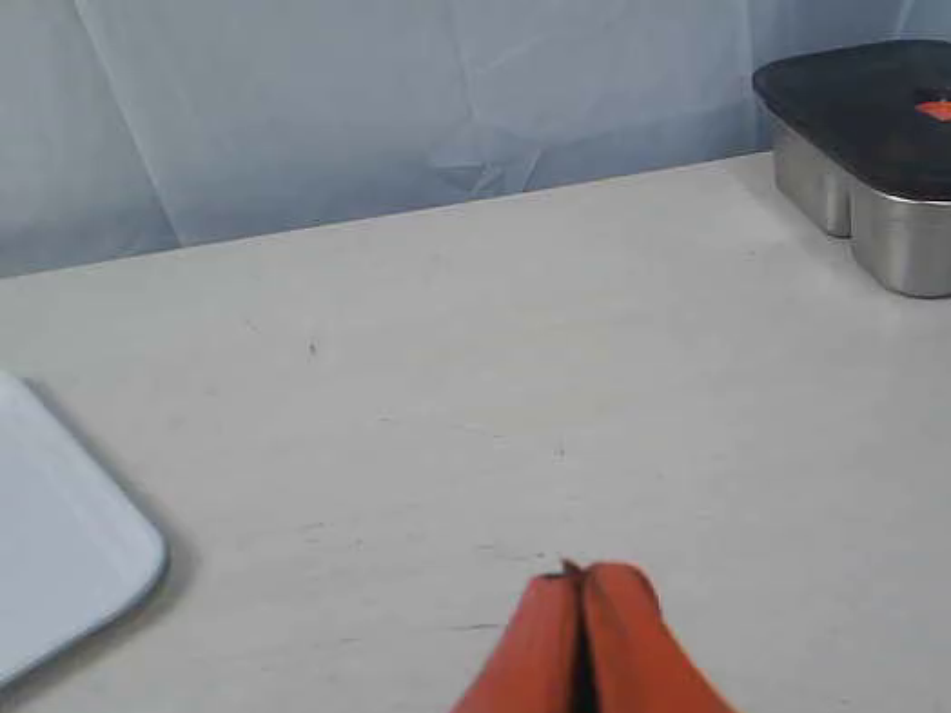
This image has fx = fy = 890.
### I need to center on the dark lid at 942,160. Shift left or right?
Should be right.

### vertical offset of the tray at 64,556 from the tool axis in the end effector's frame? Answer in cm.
It's 12.6 cm down.

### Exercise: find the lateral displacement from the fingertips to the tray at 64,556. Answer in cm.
Roughly 22.0 cm to the left.

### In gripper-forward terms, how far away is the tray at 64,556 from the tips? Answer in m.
Approximately 0.242 m.

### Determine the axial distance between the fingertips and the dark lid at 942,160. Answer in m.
Something like 0.375 m.

